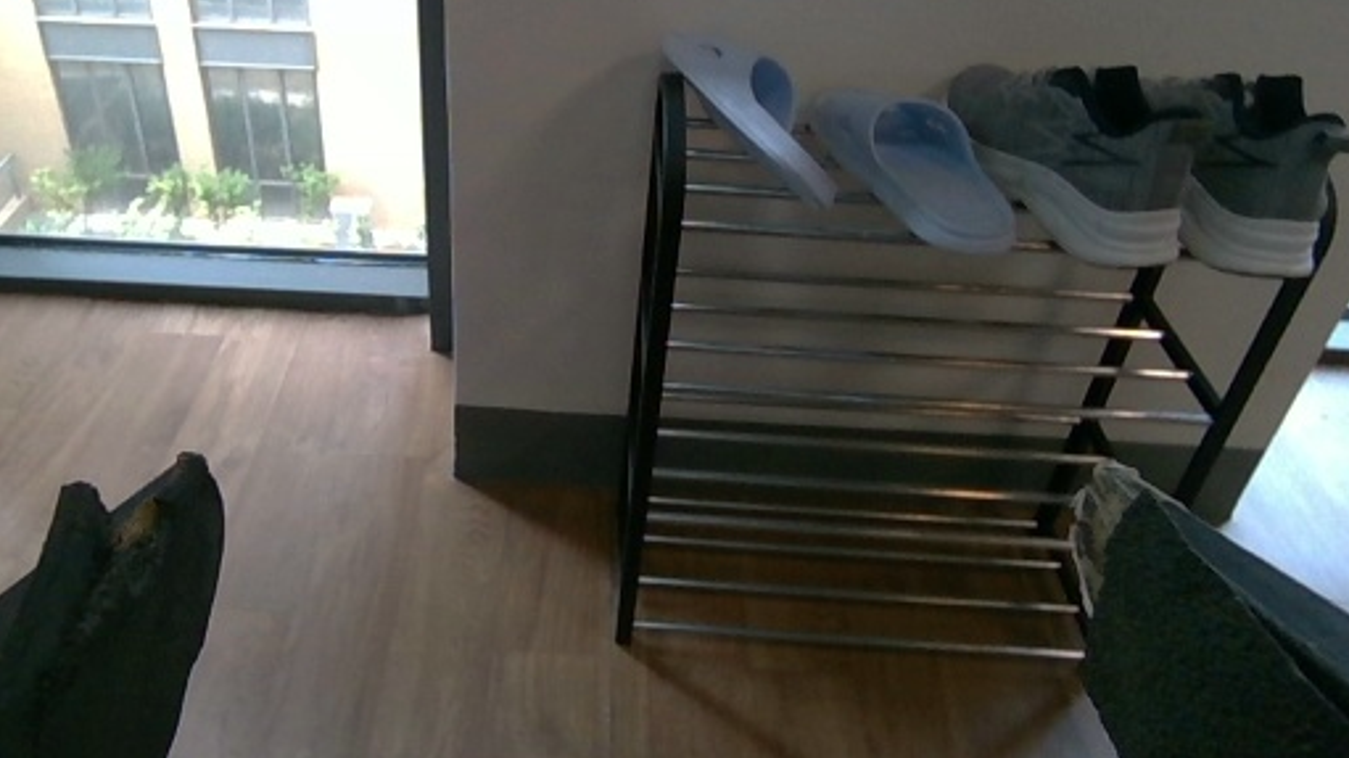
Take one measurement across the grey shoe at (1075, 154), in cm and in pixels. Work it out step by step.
Actual size ~ 13.9 cm
Endpoints: (1075, 69), (1075, 254)
Apparent size = 254 - 69 = 185 px
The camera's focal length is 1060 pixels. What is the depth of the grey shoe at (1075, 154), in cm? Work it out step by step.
Distance = focal length * actual size / apparent size = 1060 * 13.9 / 185 = 79.6 cm
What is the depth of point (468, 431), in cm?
120.1
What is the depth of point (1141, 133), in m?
0.712
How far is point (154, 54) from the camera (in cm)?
153.0
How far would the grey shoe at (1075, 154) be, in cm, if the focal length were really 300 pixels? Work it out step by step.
Distance = focal length * actual size / apparent size = 300 * 13.9 / 185 = 22.5 cm
